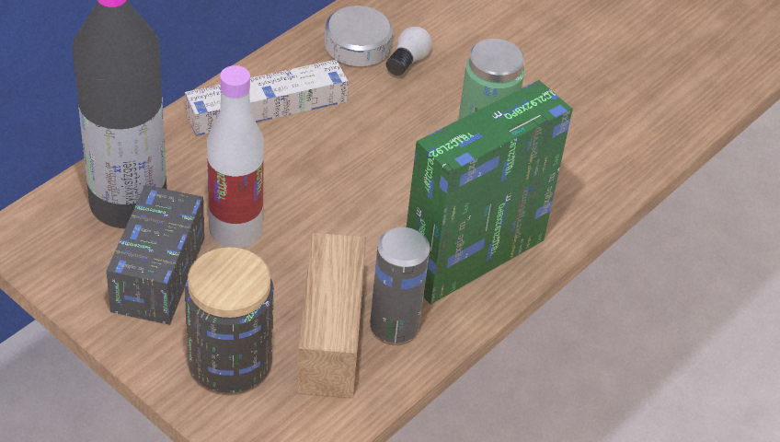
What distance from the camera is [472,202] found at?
157.9cm

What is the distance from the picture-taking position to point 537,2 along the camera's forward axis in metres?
2.027

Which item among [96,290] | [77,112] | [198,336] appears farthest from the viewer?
[77,112]

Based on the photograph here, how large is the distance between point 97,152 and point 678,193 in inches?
57.02

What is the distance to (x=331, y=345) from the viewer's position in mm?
1520

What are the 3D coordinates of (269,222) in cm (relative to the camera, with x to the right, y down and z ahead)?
(-13.6, 0.2, 173.0)

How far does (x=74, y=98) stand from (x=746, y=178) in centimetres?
127.5

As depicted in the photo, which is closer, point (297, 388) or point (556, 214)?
point (297, 388)

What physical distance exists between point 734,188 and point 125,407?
3.900 feet

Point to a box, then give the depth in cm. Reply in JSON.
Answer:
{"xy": [487, 185], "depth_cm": 157.7}

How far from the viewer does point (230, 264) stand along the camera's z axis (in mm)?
1503

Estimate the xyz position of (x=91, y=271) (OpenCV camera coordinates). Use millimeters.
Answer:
(-325, 55, 1663)

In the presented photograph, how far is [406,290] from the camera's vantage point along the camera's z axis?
1556 mm

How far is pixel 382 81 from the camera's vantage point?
1901 mm

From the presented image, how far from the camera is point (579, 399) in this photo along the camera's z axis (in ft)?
8.122

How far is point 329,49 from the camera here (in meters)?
1.915

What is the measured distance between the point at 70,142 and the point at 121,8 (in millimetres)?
834

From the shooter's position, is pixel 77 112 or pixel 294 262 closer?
pixel 294 262
